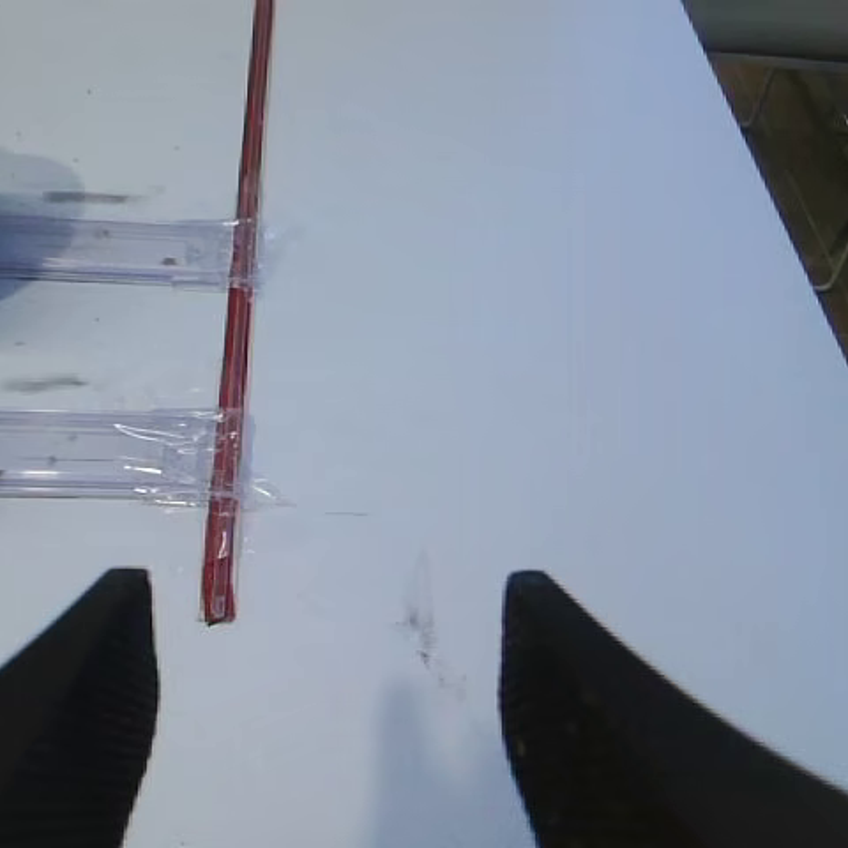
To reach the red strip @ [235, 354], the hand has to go left.
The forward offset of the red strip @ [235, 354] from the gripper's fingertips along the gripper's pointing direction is 0.25 metres.
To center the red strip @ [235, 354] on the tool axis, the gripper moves 0.04 metres left and 0.04 metres down.
